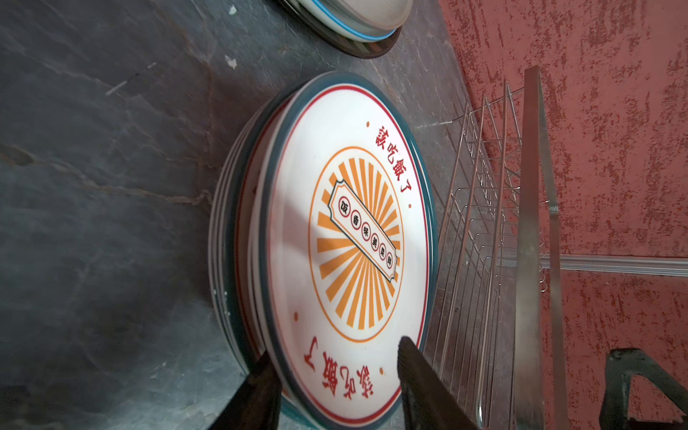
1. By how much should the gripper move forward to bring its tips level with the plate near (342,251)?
About 2.4 inches, forward only.
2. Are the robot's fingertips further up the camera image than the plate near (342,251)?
No.
